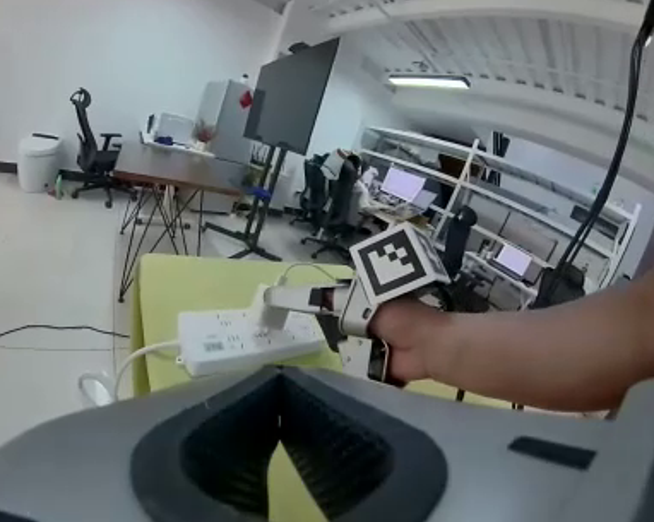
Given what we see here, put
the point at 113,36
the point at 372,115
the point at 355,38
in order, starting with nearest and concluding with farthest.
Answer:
the point at 113,36
the point at 355,38
the point at 372,115

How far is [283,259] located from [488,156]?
2.767 m

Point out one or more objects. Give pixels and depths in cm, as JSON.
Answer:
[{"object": "strip", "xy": [225, 338], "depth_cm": 31.0}]

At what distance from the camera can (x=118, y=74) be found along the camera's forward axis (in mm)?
1778

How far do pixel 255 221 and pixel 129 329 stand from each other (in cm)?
223.4

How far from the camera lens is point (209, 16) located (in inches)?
79.77

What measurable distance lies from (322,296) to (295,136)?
1.427 meters

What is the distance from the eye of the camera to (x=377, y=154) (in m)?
4.177

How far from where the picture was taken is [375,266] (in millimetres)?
250

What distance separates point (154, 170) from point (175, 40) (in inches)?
93.99

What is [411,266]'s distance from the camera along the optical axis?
23.8cm

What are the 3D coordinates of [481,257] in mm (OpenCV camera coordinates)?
(1634, -22, 2615)

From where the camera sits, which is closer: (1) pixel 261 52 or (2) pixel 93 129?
(2) pixel 93 129

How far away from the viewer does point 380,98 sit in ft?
13.449

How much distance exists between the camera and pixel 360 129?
4.139 m

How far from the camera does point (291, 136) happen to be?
58.88 inches

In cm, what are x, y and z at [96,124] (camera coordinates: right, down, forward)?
(-242.6, -149.1, 187.6)

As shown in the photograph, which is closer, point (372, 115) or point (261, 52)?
point (261, 52)
